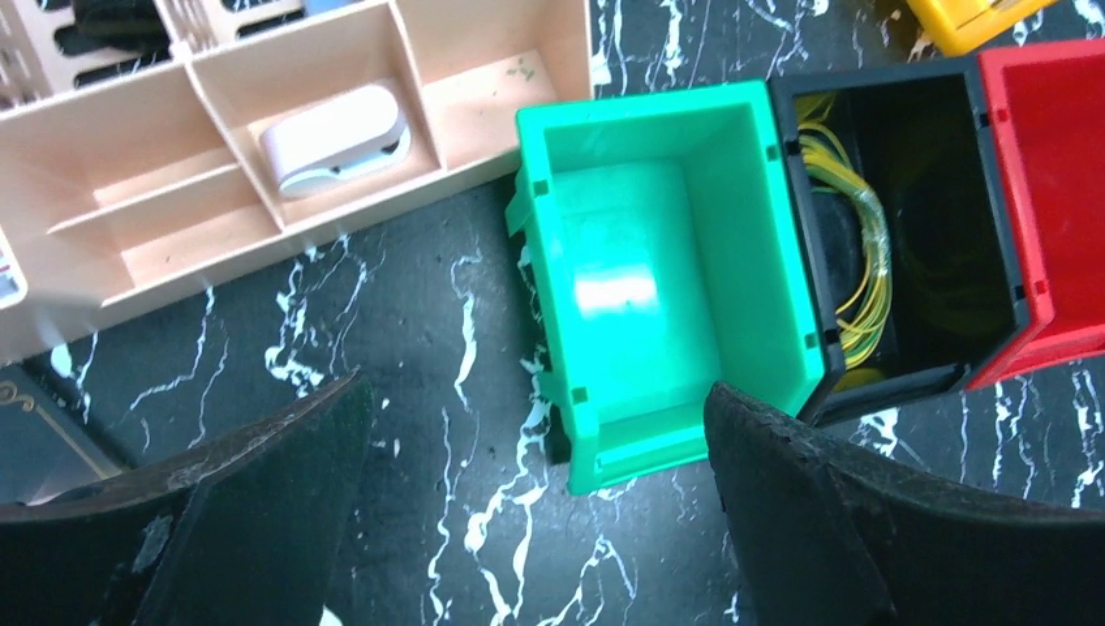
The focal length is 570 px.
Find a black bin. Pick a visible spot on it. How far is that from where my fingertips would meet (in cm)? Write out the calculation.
Where the fingertips would meet: pixel (533, 385), depth ≈ 14.9 cm
Black bin: pixel (907, 120), depth ≈ 31.6 cm
Ahead = object depth - fingertip depth = 31.6 - 14.9 = 16.7 cm
Right of the fingertips ≈ 20.9 cm
Down from the fingertips ≈ -13.0 cm
Total distance = √(ahead² + right² + down²) = √(16.7² + 20.9² + (-13.0)²) = 29.7 cm
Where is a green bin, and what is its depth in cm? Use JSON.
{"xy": [650, 208], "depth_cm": 32.7}
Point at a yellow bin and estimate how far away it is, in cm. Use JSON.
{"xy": [949, 29], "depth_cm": 33.5}
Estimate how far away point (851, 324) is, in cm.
34.3
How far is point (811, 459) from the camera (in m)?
0.090
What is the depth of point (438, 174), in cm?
26.8
